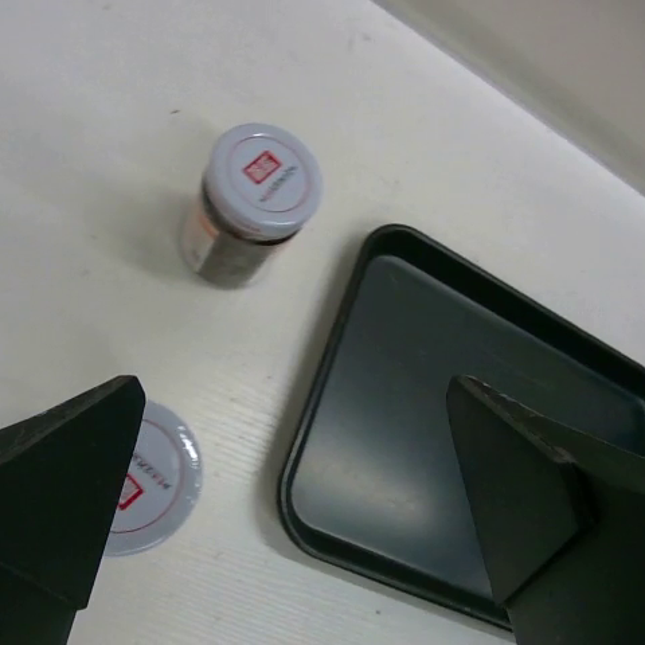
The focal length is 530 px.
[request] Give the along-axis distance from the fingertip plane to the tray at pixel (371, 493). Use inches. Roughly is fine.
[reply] Still 2 in.
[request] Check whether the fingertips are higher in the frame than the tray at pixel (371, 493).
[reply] Yes.
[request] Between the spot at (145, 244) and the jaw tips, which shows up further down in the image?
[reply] The jaw tips are further down in the image.
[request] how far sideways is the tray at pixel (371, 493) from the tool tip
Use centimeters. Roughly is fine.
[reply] About 5 cm right, I think.
